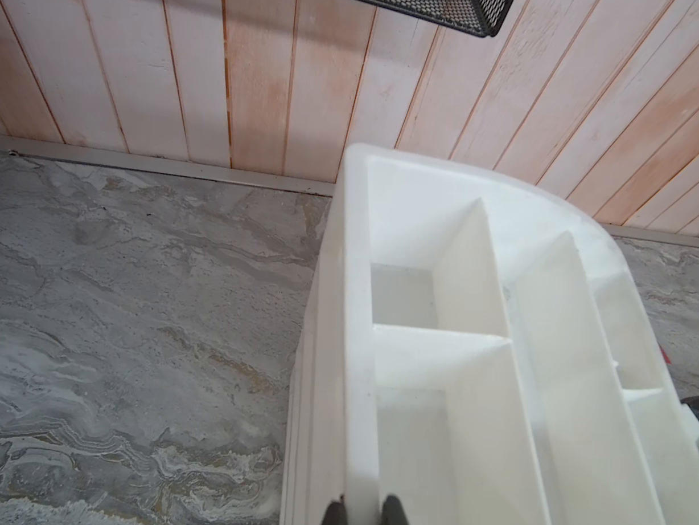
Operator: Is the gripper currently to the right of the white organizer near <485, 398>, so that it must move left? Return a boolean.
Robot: False
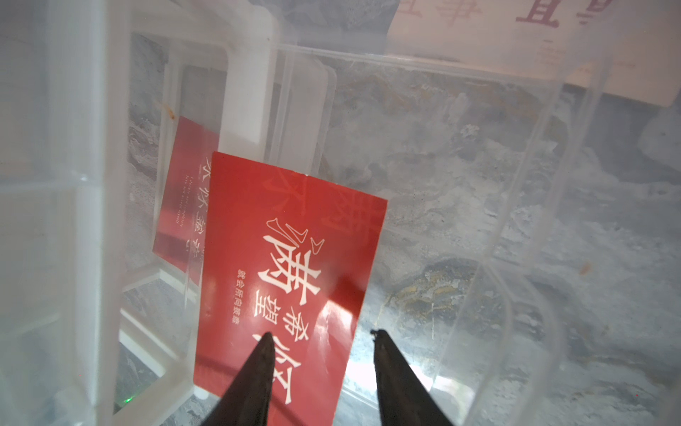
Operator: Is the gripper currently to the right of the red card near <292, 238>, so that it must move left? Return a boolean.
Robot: True
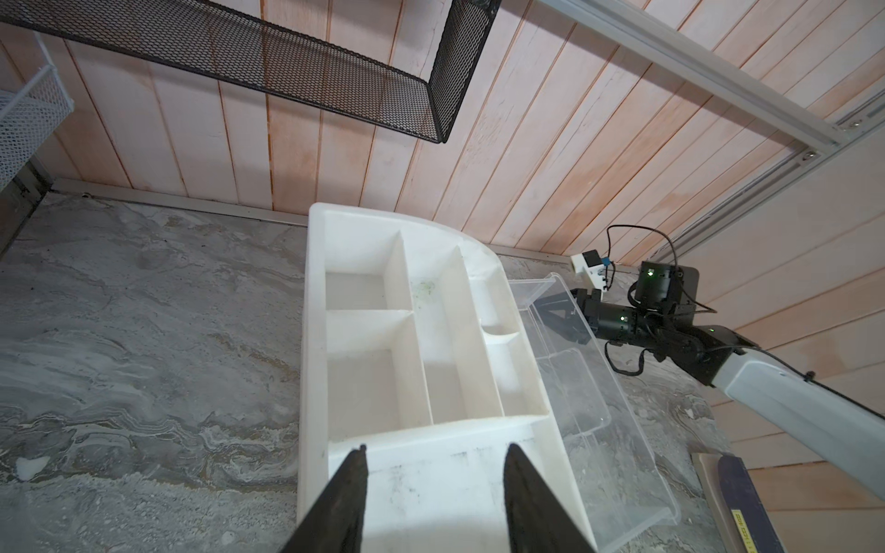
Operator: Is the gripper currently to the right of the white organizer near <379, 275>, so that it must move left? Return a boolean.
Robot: True
